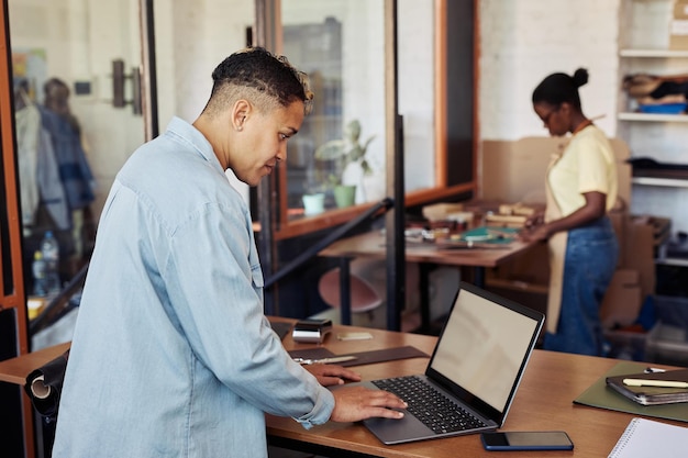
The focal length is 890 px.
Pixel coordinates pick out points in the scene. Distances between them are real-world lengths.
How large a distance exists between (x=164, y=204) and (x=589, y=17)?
4815mm

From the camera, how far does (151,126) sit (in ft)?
11.1

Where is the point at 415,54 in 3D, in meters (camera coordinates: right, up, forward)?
(0.46, 1.13, 5.77)

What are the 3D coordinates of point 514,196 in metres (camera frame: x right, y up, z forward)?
(1.17, 0.23, 6.12)

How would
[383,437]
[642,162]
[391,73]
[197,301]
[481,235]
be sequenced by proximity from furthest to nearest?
[642,162] > [481,235] > [391,73] > [383,437] > [197,301]

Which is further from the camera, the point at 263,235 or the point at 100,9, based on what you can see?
the point at 100,9

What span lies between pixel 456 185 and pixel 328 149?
1.95 m

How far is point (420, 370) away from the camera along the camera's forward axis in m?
2.34

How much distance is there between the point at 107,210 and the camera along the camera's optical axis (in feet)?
5.50

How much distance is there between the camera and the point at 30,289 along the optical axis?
5.05 m

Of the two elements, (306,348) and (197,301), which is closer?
(197,301)

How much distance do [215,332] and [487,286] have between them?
13.1 ft

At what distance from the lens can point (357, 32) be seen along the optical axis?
4449mm

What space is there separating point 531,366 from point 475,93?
422cm

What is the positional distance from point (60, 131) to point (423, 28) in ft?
8.20

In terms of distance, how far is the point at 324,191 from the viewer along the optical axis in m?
4.42

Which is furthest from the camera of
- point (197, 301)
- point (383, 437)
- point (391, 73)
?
point (391, 73)

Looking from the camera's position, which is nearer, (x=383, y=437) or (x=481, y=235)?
(x=383, y=437)

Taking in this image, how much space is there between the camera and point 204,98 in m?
4.71

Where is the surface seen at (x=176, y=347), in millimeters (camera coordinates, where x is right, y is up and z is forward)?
(-304, -215, 1620)

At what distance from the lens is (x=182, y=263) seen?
1.56 metres

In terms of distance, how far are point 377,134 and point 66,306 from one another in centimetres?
163

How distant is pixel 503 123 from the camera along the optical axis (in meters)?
6.25
